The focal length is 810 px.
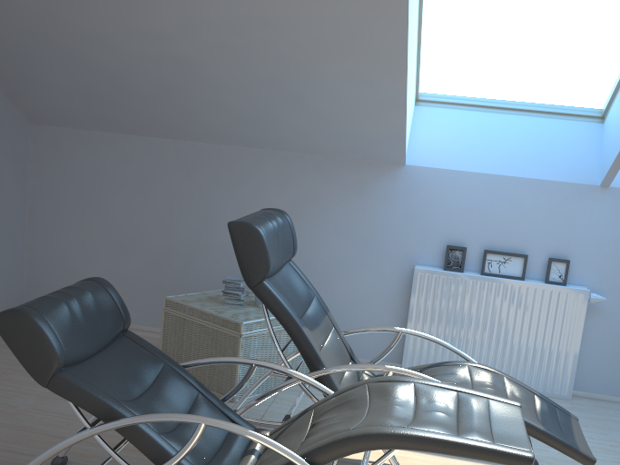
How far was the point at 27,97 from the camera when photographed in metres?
5.80

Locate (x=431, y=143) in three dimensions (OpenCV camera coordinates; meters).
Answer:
(0.87, -0.64, 5.82)

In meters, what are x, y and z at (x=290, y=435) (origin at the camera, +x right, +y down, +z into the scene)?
(-0.08, 0.85, 3.33)

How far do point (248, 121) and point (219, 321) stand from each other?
1442mm

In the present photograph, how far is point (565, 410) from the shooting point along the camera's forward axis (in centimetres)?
422

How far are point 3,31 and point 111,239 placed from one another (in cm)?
182

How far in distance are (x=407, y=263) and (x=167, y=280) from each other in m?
1.84

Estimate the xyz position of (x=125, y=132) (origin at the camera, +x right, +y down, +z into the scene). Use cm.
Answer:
(-138, -75, 606)

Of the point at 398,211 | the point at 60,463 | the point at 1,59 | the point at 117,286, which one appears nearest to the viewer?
the point at 60,463

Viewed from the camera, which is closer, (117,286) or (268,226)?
(268,226)

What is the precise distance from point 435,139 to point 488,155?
395 millimetres

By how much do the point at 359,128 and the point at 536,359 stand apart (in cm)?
204

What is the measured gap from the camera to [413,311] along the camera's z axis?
575cm

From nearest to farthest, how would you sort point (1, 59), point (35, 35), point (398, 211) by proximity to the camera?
1. point (35, 35)
2. point (1, 59)
3. point (398, 211)

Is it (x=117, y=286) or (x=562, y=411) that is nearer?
(x=562, y=411)

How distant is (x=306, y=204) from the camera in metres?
5.93

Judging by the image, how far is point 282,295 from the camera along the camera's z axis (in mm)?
3908

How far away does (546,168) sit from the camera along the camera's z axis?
5.65 metres

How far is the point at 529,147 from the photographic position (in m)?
5.73

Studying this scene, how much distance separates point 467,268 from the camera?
578 cm

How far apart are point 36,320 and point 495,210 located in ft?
11.9

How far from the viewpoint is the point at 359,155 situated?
5761 millimetres

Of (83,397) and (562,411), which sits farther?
(562,411)
